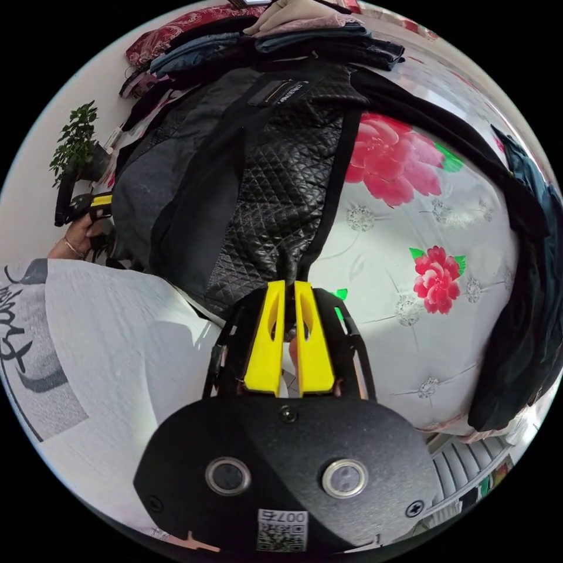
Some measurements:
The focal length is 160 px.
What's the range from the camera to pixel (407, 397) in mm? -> about 177 mm
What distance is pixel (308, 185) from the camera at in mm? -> about 199 mm
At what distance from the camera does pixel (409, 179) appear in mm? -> about 174 mm
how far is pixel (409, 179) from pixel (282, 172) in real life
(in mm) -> about 196 mm
